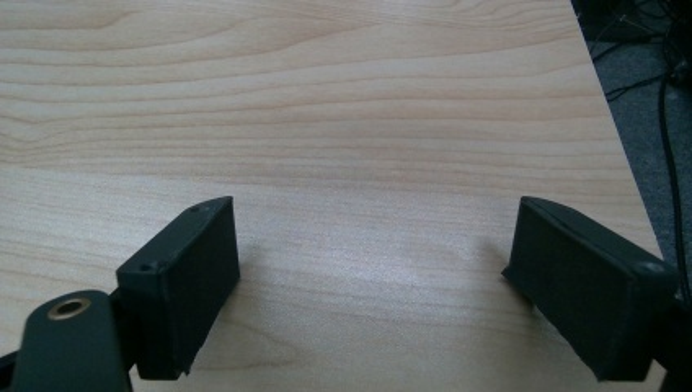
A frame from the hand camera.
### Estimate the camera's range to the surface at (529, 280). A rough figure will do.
3 in

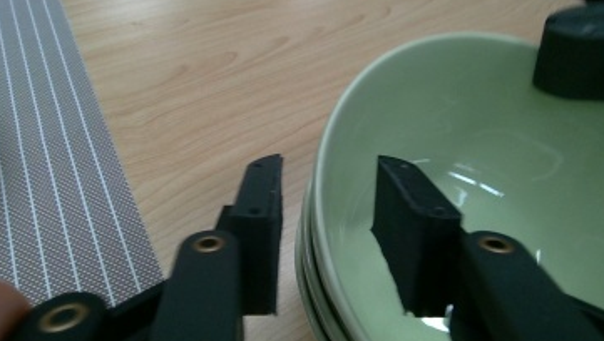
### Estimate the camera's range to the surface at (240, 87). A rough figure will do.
11 in

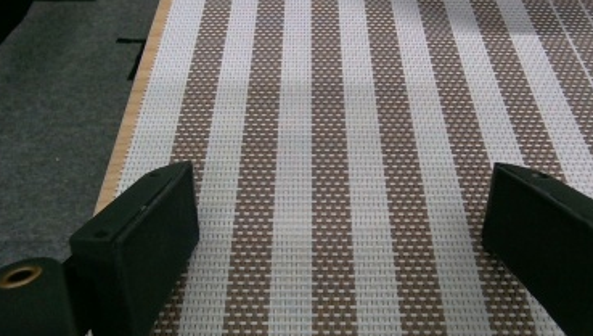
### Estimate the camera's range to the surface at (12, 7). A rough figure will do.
33 in

